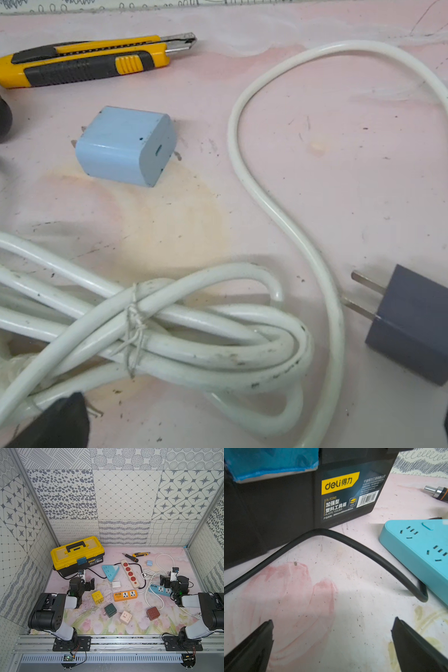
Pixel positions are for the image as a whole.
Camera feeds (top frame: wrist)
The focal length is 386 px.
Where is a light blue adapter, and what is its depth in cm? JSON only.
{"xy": [125, 145], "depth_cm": 22.1}
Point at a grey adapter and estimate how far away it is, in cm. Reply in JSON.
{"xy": [420, 332], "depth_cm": 14.7}
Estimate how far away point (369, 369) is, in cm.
16.6
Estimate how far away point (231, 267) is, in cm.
17.4
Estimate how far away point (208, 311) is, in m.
0.165
